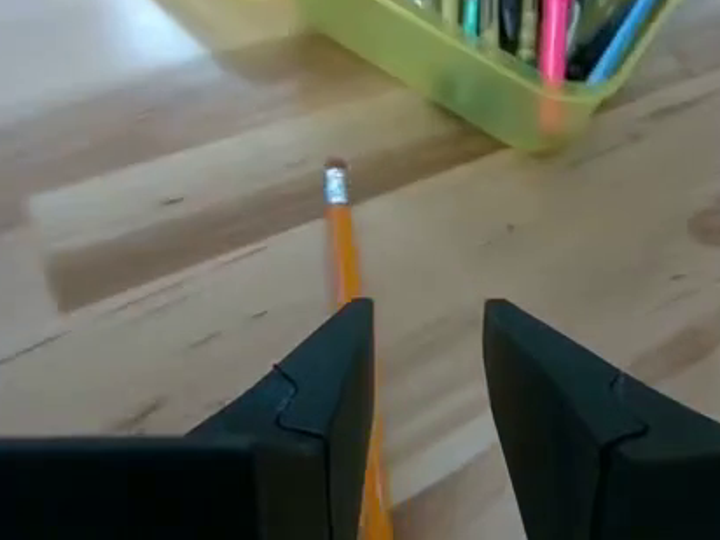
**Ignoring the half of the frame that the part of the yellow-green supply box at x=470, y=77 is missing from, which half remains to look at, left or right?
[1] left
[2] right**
2

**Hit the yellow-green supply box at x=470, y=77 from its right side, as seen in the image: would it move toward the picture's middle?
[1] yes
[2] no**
1

